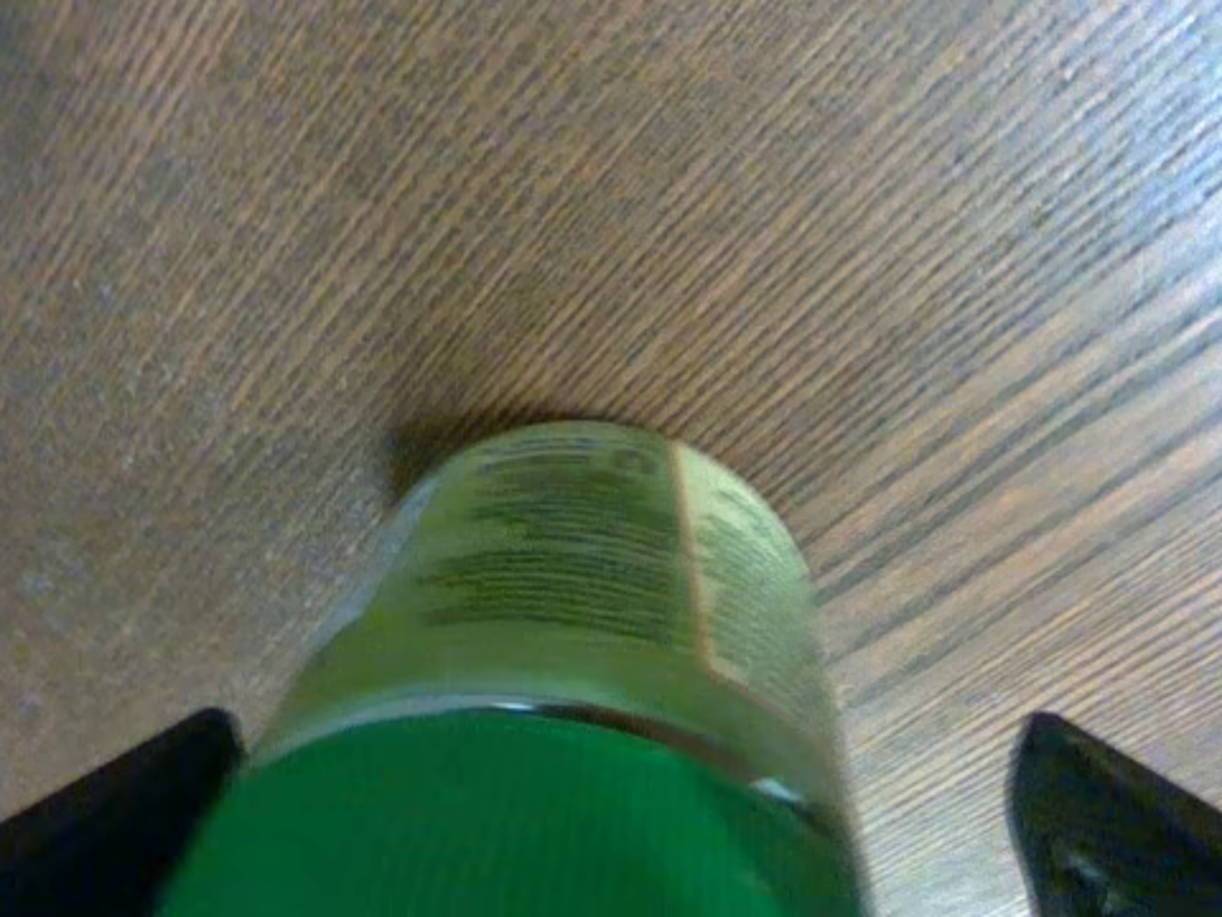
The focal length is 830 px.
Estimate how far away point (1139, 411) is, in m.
0.11
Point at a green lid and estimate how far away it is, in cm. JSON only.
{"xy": [454, 813], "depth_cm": 5.9}
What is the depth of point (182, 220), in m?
0.11
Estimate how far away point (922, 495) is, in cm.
12.3
